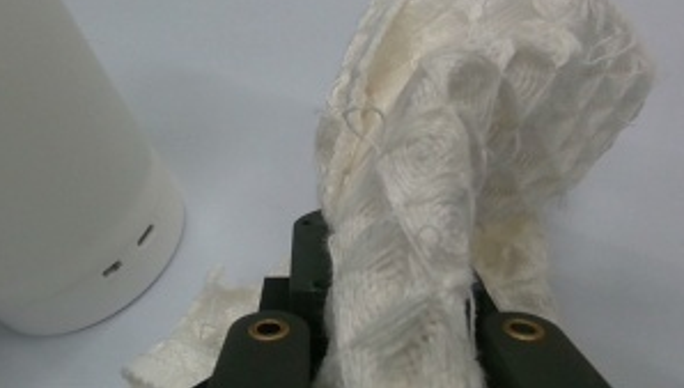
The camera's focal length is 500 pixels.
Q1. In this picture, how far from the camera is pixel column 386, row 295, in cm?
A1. 7.3

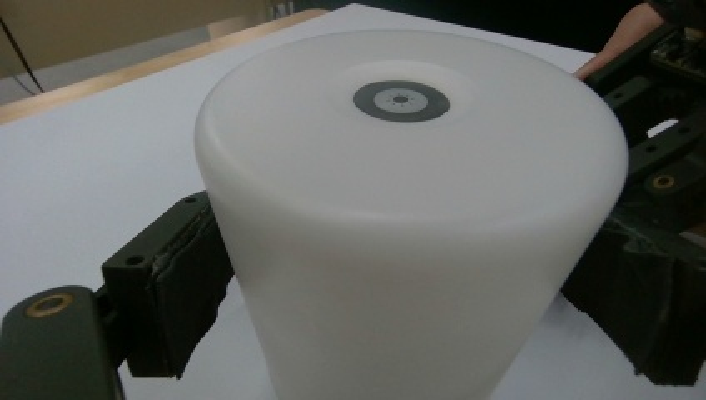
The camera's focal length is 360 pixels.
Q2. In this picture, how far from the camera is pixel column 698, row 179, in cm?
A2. 10.6

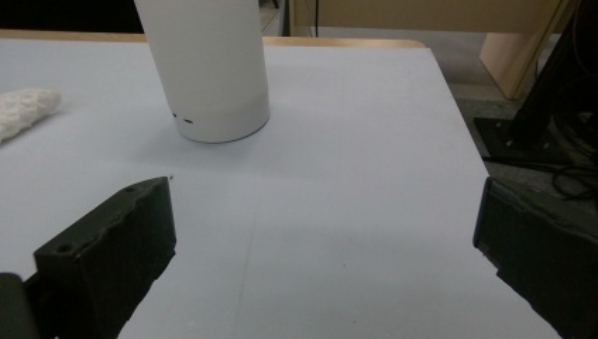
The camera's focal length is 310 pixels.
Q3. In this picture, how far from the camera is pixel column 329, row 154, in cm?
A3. 23.5

